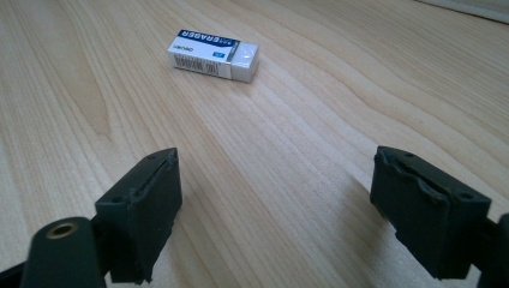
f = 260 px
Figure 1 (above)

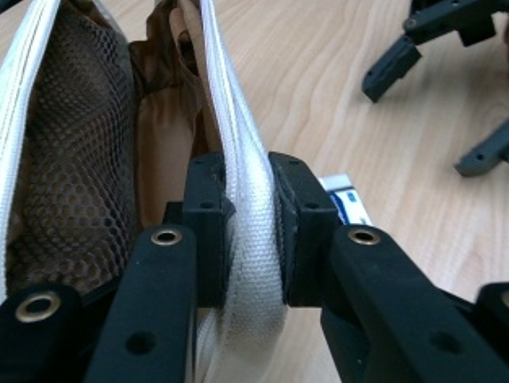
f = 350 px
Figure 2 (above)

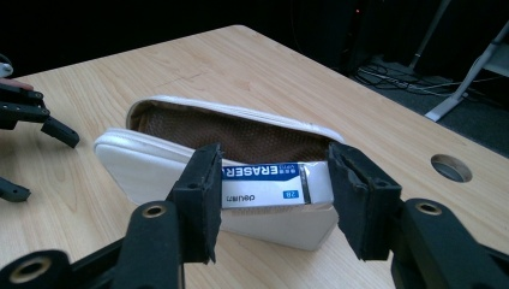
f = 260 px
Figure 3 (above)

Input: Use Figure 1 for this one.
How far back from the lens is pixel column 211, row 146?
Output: 11 cm
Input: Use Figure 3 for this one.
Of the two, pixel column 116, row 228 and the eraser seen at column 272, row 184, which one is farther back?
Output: pixel column 116, row 228
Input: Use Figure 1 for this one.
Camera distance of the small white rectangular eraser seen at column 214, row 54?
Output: 13 cm
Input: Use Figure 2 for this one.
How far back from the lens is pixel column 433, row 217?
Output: 20 cm
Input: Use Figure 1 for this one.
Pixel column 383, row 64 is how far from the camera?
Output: 14 cm
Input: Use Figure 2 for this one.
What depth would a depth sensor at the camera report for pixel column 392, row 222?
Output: 19 cm
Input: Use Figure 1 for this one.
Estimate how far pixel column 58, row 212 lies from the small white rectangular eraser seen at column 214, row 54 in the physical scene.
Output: 9 cm
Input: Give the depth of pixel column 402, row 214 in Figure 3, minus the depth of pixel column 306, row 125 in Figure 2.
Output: -17 cm
